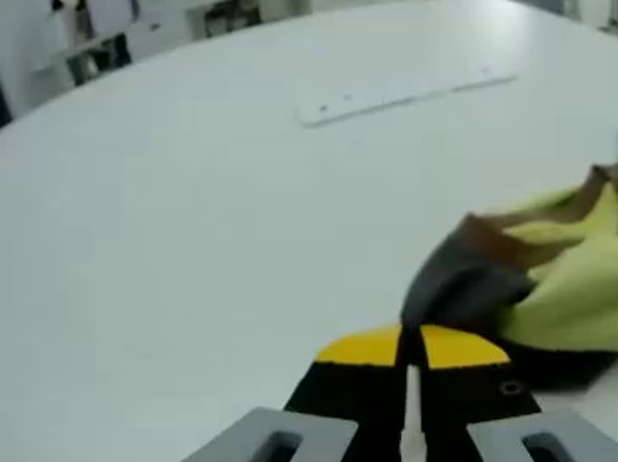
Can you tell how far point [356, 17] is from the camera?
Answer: 0.719 m
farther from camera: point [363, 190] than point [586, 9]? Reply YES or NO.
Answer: NO
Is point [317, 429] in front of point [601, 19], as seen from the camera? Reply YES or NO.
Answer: YES
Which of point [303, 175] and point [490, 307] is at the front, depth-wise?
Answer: point [490, 307]
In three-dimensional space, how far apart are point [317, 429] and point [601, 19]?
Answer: 4.635 m
